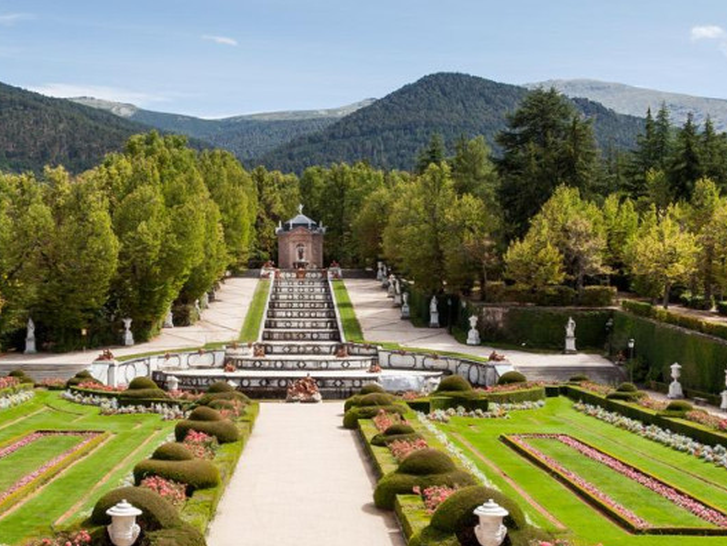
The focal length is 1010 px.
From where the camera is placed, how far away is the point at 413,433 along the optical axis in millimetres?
28283

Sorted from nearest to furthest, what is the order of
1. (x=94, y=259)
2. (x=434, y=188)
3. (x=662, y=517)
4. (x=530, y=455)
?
(x=662, y=517) → (x=530, y=455) → (x=94, y=259) → (x=434, y=188)

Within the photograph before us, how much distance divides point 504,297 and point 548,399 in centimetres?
2336

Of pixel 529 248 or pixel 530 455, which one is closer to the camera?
pixel 530 455

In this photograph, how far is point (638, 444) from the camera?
30746 mm

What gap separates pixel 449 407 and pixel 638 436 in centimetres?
757

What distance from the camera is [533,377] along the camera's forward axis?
49.5 meters

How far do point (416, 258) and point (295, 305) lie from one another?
45.2 feet

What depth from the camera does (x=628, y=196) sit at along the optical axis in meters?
76.0

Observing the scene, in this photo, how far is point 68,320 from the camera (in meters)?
55.9

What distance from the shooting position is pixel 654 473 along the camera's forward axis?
84.3 ft

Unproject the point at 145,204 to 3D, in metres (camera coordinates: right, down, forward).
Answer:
(-13.33, -4.15, 60.83)

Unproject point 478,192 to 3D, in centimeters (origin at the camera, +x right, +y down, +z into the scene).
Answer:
(868, -611, 7780)

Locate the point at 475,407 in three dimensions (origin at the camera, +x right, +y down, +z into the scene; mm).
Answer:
(4154, 5022, 37824)

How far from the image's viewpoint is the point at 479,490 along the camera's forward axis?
17.5 m

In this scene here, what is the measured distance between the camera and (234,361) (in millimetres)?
51395

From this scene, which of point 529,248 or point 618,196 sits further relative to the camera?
point 618,196

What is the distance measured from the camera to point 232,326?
67.8m

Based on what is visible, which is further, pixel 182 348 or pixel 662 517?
pixel 182 348

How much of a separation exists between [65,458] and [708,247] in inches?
1660

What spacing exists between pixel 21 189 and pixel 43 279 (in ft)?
28.9

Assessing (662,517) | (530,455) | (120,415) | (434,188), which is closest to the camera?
(662,517)

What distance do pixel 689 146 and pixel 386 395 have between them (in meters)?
44.8
